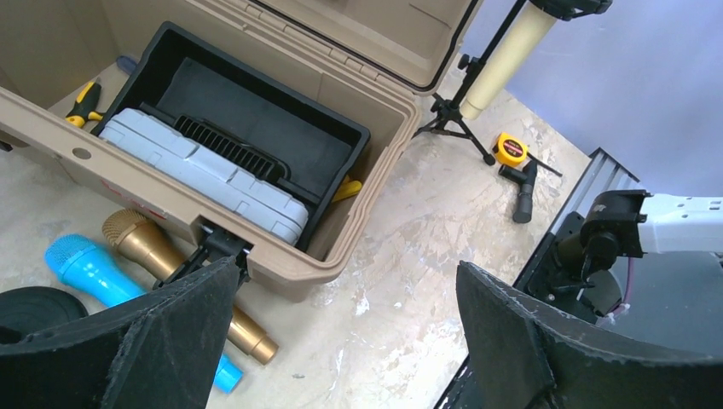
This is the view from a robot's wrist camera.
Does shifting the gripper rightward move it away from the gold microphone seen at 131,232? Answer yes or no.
Yes.
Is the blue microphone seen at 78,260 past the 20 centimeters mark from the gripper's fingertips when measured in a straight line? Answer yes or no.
Yes.
